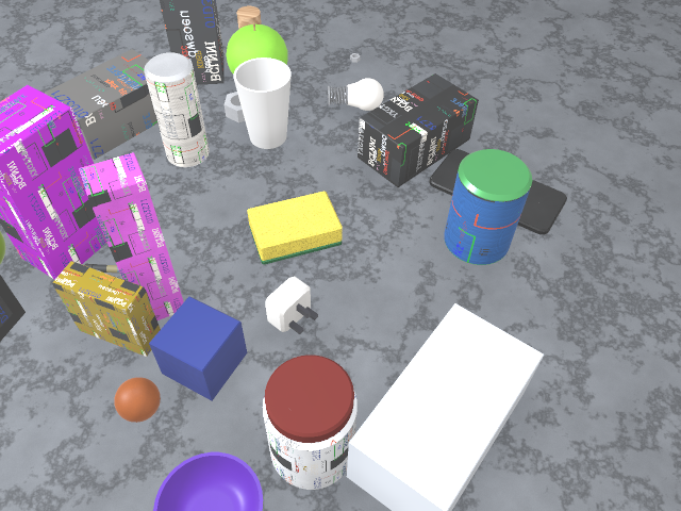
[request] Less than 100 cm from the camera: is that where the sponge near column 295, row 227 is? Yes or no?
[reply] yes
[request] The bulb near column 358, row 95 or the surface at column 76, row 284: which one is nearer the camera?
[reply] the surface at column 76, row 284
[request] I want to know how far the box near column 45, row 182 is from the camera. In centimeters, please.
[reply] about 59.7 cm
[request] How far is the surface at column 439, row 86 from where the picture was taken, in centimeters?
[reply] about 79.3 cm
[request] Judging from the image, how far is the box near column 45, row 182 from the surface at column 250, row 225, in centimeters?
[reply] about 21.3 cm
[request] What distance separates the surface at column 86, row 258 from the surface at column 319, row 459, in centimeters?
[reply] about 36.7 cm
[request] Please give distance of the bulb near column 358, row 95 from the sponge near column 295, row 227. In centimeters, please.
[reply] about 24.4 cm
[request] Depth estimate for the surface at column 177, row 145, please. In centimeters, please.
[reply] about 75.5 cm
